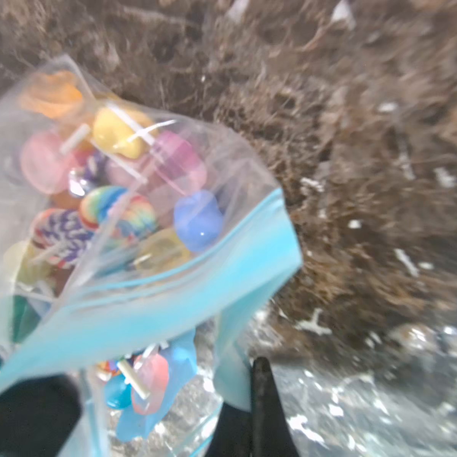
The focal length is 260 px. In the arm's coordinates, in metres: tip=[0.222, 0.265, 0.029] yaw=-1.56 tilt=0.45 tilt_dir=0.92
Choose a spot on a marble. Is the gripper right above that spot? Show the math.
Marble: at (426, 118)
Going straight down, the gripper lands at: (267, 342)
Error right in the picture ≈ 0.049 m
Error up in the picture ≈ 0.083 m
Picture right, in the arm's axes = (cos(yaw), sin(yaw)) = (cos(-1.56), sin(-1.56)) = (0.011, -1.000)
Picture up, in the arm's axes = (-sin(yaw), cos(yaw)) = (1.000, 0.011)
Move = error right × picture right + error up × picture up = 0.049 × (0.011, -1.000) + 0.083 × (1.000, 0.011) = (0.084, -0.048) m
Target = tip + move = (0.222, 0.265) + (0.084, -0.048) = (0.306, 0.217) m
Distance to move = √(0.084² + (-0.048)²) = 0.097 m
Lined up (within 0.02 m)? 0.097 ≥ 0.02, so no
